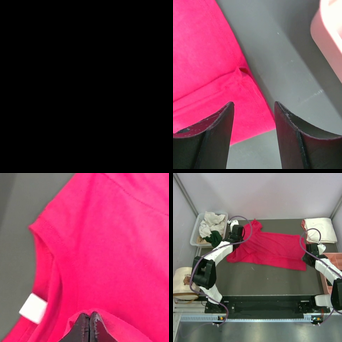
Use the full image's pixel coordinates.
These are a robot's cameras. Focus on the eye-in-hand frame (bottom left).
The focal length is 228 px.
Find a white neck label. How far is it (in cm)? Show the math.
Location: (33, 307)
Opposite edges: (28, 319), (40, 298)
Size in the image = sqrt((40 - 28)^2 + (319 - 298)^2) = 24 px
Real size: about 2.7 cm
Depth = focal length * real size / size in the image = 228 * 2.7 / 24 = 25.7 cm
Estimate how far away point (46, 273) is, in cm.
27.1
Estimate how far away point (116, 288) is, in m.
0.275
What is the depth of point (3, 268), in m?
0.273
